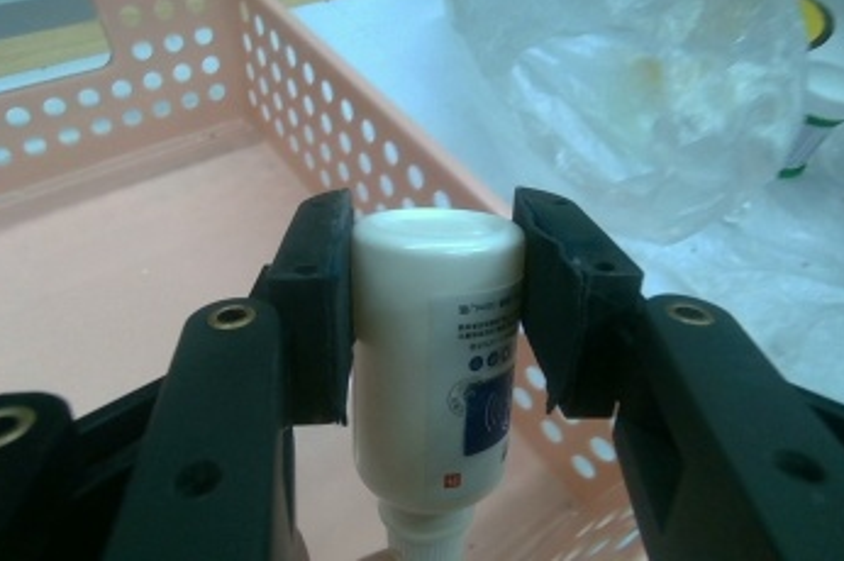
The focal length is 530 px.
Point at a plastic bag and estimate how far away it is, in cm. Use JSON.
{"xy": [701, 89], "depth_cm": 17.9}
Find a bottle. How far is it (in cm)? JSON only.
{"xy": [435, 257], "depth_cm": 8.8}
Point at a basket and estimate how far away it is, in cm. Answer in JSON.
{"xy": [98, 189], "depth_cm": 26.1}
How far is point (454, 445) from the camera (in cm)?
9.3
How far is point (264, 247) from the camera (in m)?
0.249
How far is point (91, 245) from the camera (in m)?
0.241
